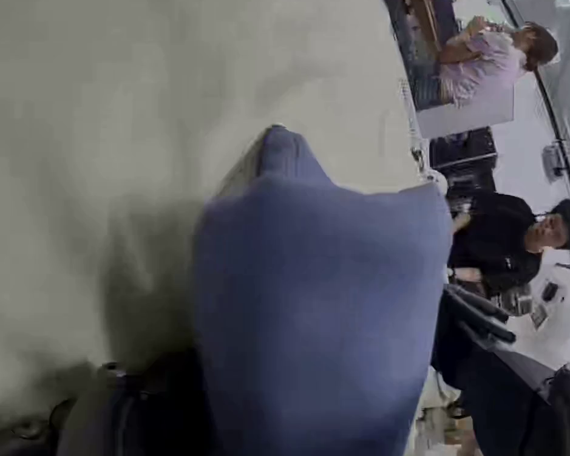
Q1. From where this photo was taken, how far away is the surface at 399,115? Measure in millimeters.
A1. 577 mm

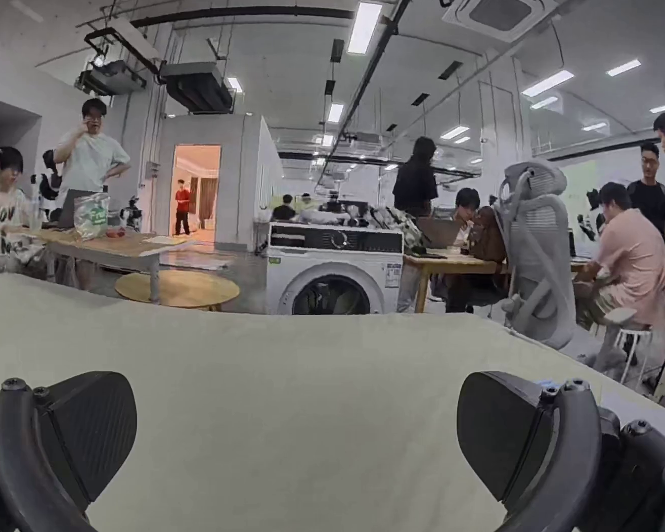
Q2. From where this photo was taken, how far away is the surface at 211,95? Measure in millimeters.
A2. 4496 mm

